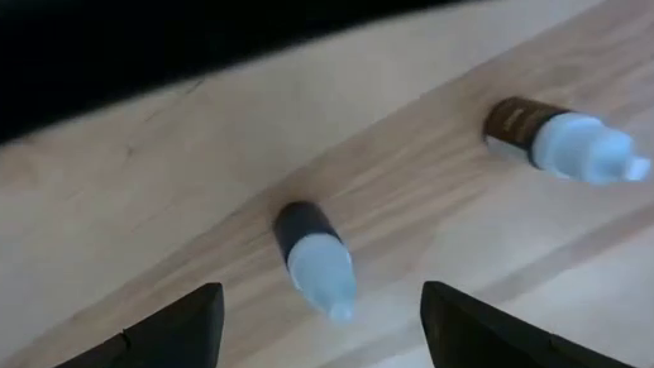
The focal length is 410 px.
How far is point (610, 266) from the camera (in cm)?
19.1
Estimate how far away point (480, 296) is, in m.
0.18
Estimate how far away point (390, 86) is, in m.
0.13
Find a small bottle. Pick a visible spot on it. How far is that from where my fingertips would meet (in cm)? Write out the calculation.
Where the fingertips would meet: at (326, 303), depth: about 11.0 cm
Small bottle: at (552, 137), depth: about 11.6 cm
Ahead = object depth - fingertip depth = 11.6 - 11.0 = 0.6 cm
Right of the fingertips: about 6.5 cm
Down from the fingertips: about -4.6 cm
Distance = sqrt(ahead^2 + right^2 + down^2) = sqrt(0.6^2 + 6.5^2 + (-4.6)^2) = 8.0 cm
